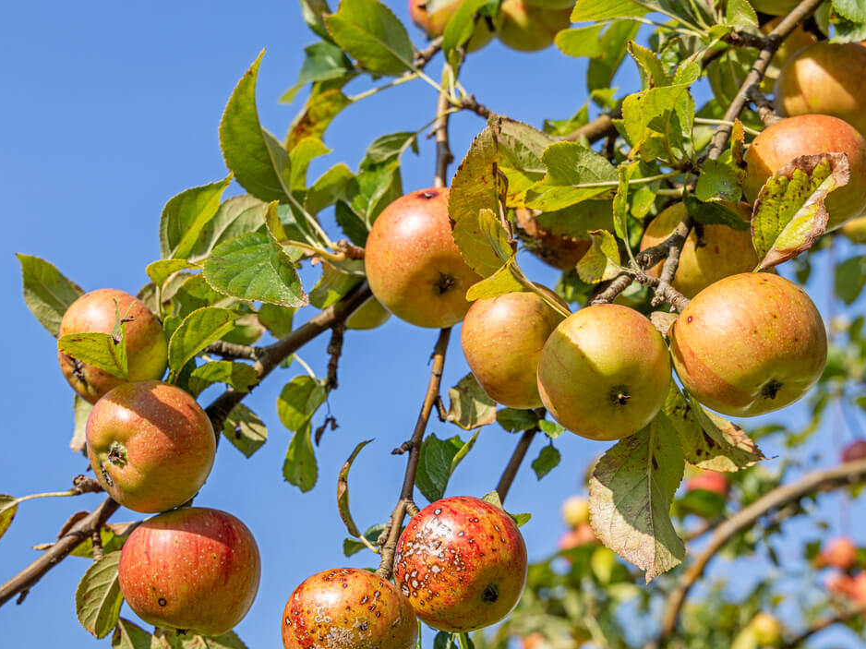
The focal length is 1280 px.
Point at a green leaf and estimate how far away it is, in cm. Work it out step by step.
Pixel: (640, 498)
Endpoints: (643, 428), (646, 580)
Apparent size = sqrt((646 - 643)**2 + (580 - 428)**2) = 152 px
Physical size ~ 7.0 cm
Depth = focal length * physical size / apparent size = 1280 * 7.0 / 152 = 58.9 cm
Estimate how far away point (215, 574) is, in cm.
62.2
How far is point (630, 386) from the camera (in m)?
0.535
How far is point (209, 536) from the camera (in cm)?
62.7
